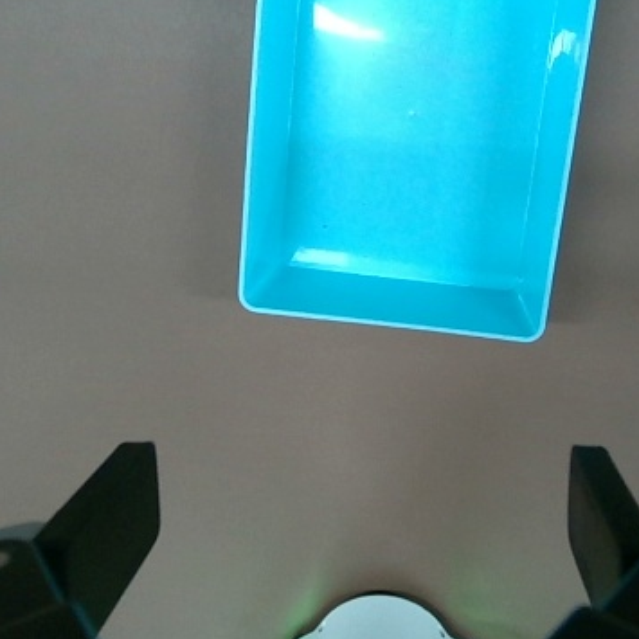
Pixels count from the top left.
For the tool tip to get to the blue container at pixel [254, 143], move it 10.6 centimetres left, 9.0 centimetres up and 37.5 centimetres forward.
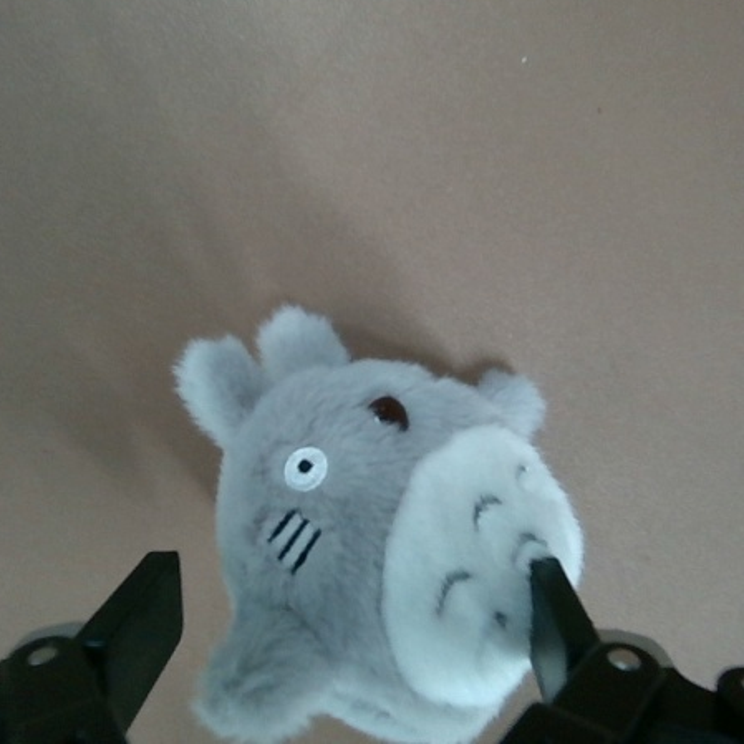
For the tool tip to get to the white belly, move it 2.3 centimetres right, 2.1 centimetres up and 2.3 centimetres back.
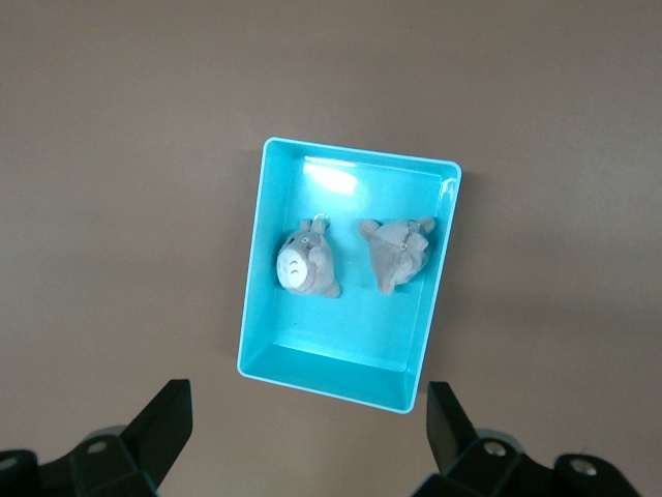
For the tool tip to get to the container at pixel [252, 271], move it 9.8 centimetres left, 0.5 centimetres up and 37.1 centimetres forward.
